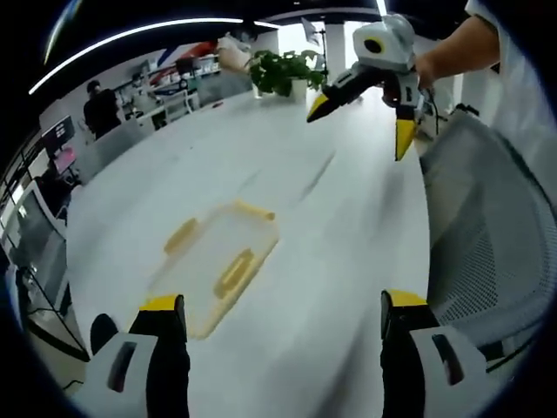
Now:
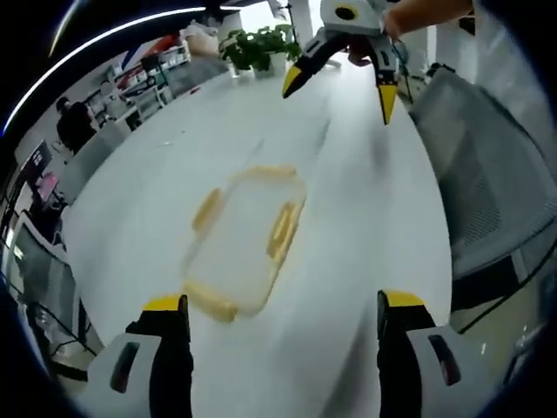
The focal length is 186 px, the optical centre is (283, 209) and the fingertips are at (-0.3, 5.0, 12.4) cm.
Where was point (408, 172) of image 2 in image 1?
[399, 225]
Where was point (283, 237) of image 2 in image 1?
[236, 280]
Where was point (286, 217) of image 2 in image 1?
[242, 263]
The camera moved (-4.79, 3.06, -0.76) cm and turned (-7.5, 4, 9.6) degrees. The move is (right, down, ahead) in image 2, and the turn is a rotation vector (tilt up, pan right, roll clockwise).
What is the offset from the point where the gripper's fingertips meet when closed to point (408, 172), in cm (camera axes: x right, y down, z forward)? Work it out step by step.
Same point in image 1: (399, 225)
Lens distortion: too large to triangulate
Depth ≈ 23.4 cm
Right of the camera ≈ 19.3 cm
Down from the camera ≈ -5.7 cm
From the fingertips = (right, down, depth) - fingertips = (19.3, -5.7, 23.4) - (-0.3, 5.0, 12.4) = (19.6, -10.7, 11.0) cm
Between the fingers? no
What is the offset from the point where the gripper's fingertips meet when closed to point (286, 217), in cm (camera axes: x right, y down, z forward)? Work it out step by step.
Same point in image 1: (242, 263)
Lens distortion: small
Without the rotation = (242, 263) rotated by (7.5, -4, -9.6) degrees = (237, 245)
Disparity in x = 237 - 286 = -49 px
Pixels from centre = 237 - 283 = -46 px
Depth = (focal length * move right - pixels from centre * move ahead) / disparity = (186 * (-4.79) - (-46) * (-0.76)) / (-49) = (-890.94 - 34.96) / (-49) = -925.9 / (-49) = 18.9 cm
Right of the camera = (x - centre x) * depth / focal length = (286 - 283) * 18.9 / 186 = 0.3 cm
Down from the camera = (y - centre y) * depth / focal length = (217 - 209) * 18.9 / 186 = 0.8 cm
From the fingertips = (right, down, depth) - fingertips = (0.3, 0.8, 18.9) - (-0.3, 5.0, 12.4) = (0.6, -4.2, 6.5) cm
Between the fingers? no
